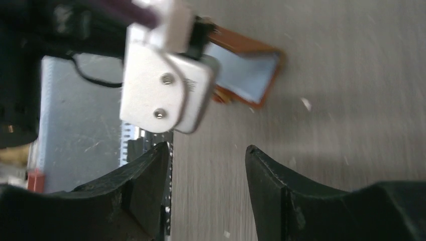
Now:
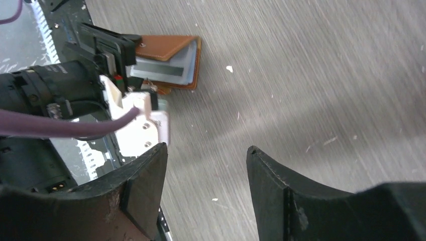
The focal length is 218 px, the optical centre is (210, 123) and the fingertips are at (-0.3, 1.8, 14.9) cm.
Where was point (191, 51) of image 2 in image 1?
[269, 64]
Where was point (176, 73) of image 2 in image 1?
[243, 85]
